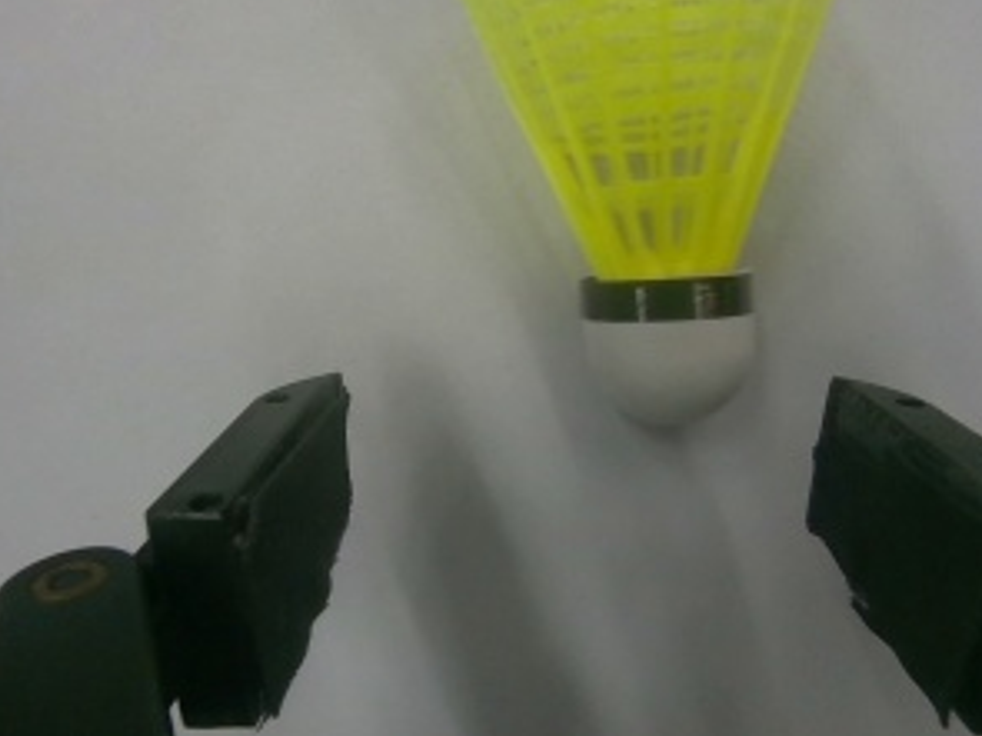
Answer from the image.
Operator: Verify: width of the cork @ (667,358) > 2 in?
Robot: no
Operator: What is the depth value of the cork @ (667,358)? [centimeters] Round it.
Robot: about 11 cm
